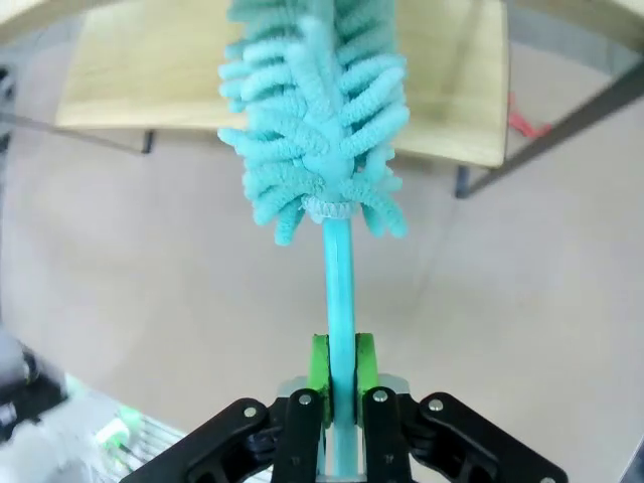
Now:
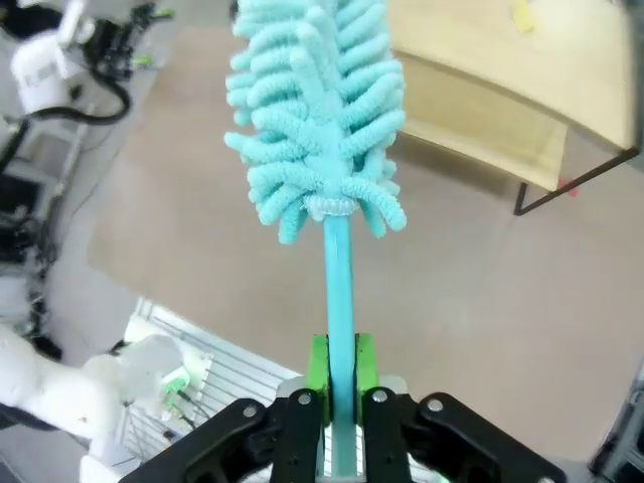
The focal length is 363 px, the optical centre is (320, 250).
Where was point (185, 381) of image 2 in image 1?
[125, 433]
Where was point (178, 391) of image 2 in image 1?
[120, 446]
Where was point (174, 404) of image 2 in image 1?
[120, 459]
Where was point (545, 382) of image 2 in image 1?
[534, 428]
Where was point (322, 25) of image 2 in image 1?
moved
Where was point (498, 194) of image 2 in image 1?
[425, 166]
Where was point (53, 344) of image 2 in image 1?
[52, 380]
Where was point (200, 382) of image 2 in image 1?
[140, 432]
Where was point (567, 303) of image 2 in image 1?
[559, 317]
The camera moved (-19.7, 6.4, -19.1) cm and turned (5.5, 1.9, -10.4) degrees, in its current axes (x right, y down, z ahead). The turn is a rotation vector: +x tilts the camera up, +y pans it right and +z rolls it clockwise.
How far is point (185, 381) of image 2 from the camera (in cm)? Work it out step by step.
Match in image 1: (125, 433)
Lens distortion: too large to triangulate
Depth: about 77.2 cm
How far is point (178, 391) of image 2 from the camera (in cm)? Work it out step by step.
Match in image 1: (120, 446)
Lens distortion: too large to triangulate
Depth: about 75.5 cm
